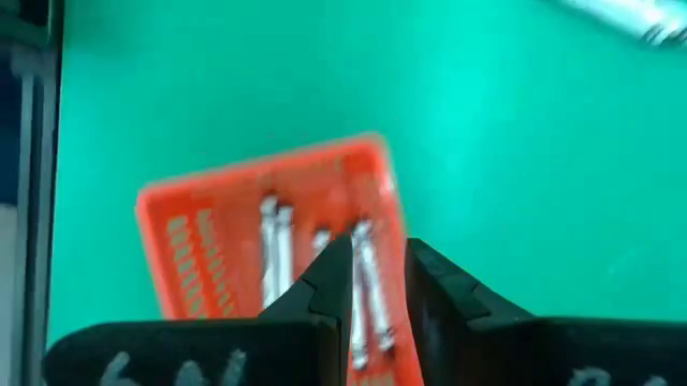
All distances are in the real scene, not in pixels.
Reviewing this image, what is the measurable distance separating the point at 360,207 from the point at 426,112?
7.0 centimetres

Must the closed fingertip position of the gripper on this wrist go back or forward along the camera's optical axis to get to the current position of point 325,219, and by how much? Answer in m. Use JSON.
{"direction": "forward", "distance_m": 0.099}

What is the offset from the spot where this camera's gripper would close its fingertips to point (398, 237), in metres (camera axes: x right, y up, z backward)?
(0.013, -0.001, -0.052)

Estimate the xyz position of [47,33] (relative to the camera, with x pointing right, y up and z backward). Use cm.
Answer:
(-17.3, 9.3, -19.9)

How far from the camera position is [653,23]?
0.677 feet

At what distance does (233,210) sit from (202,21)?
0.114m

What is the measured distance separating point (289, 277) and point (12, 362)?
0.175 metres

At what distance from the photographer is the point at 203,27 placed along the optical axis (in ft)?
0.677

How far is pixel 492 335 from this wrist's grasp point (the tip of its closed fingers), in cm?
5.6

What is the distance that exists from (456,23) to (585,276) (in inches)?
6.80

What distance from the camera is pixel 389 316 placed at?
0.674 ft

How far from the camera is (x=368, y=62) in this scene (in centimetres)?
20.8

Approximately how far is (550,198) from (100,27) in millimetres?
289

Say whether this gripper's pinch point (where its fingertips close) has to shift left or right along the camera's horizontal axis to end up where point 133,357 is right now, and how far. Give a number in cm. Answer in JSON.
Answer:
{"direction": "left", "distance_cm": 3.3}

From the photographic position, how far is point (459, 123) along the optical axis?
210 millimetres

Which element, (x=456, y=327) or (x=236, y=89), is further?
(x=236, y=89)

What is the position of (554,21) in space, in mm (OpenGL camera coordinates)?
(125, 104, -208)

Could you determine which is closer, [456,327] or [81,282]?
[456,327]

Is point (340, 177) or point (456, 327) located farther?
point (340, 177)

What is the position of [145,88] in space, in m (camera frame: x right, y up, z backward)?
(-0.121, 0.064, -0.208)

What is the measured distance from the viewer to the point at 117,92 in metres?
0.208

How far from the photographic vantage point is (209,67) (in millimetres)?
207

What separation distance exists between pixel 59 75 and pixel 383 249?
221 mm

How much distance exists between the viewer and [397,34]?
0.682 ft

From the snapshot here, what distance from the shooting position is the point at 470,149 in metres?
0.210
